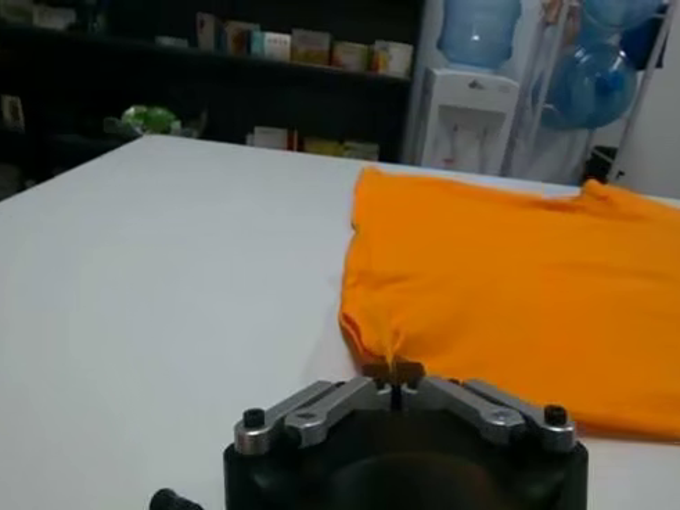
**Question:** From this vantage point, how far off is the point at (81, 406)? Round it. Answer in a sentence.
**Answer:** Measured from the camera, the point at (81, 406) is 23 cm away.

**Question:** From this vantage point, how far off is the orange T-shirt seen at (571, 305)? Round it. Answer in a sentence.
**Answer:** Measured from the camera, the orange T-shirt seen at (571, 305) is 35 cm away.

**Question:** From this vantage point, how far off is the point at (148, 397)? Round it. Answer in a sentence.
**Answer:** Measured from the camera, the point at (148, 397) is 24 cm away.

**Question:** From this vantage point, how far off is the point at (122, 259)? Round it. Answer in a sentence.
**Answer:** Measured from the camera, the point at (122, 259) is 36 cm away.

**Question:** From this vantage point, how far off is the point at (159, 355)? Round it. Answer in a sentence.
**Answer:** Measured from the camera, the point at (159, 355) is 26 cm away.

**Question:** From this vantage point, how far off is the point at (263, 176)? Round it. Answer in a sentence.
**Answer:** Measured from the camera, the point at (263, 176) is 58 cm away.

